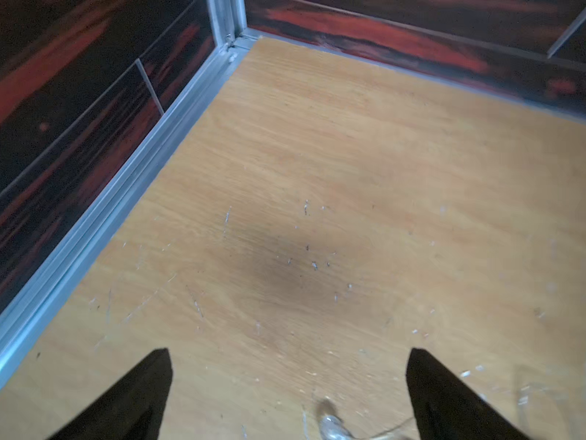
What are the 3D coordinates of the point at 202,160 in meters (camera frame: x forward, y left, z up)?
(0.296, 0.110, 0.068)

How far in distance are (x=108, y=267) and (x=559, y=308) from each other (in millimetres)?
427

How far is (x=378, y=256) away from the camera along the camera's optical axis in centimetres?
24.8

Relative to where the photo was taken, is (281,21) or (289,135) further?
(281,21)

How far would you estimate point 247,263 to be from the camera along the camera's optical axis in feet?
0.788

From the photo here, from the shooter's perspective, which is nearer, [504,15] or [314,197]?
[314,197]

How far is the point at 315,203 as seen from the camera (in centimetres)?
27.3

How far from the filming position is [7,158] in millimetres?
226

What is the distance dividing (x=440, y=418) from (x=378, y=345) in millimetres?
163

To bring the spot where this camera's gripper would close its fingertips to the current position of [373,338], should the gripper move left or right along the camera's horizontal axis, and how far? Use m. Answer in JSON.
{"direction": "right", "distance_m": 0.072}

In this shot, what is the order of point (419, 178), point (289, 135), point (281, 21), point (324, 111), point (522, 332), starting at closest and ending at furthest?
1. point (522, 332)
2. point (419, 178)
3. point (289, 135)
4. point (324, 111)
5. point (281, 21)

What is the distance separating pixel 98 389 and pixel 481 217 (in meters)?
0.391

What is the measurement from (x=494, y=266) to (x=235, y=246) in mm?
257

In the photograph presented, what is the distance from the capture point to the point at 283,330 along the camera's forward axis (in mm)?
215

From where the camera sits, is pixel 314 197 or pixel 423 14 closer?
pixel 314 197

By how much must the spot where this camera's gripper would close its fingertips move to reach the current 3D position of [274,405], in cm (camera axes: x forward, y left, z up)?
(9.6, 1.2, -8.5)

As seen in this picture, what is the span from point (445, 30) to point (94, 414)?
1.522 ft

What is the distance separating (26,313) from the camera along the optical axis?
225 millimetres

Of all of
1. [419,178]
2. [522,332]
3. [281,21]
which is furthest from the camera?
[281,21]

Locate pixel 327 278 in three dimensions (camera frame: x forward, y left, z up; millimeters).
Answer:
(236, -33, -53)

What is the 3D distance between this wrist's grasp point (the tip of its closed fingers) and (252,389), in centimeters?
12.9

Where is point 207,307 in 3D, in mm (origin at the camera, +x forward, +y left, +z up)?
(221, 78, -75)

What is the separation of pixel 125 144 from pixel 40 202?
12.3 cm

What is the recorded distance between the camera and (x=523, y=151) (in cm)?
31.6

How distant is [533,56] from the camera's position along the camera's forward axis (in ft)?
1.065

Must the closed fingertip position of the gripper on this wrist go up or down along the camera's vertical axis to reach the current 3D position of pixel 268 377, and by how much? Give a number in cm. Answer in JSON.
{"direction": "down", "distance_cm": 6.9}

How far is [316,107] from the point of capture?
0.342 metres
